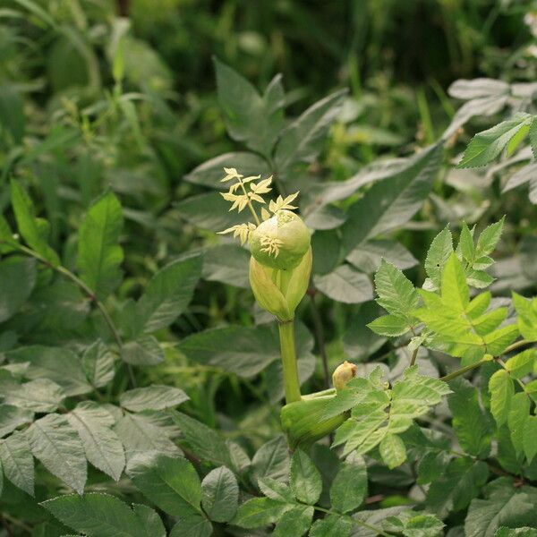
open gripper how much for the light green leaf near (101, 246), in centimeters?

Approximately 3 centimeters.

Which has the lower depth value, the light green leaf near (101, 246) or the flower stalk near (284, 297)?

The flower stalk, it seems.

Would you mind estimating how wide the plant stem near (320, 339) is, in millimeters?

It measures about 5 millimeters.

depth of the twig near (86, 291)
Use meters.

Maybe 0.96 meters.

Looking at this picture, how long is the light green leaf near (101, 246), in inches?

Roughly 3 inches at its longest.

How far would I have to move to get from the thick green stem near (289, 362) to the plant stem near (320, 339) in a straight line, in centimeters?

I get 12 centimeters.

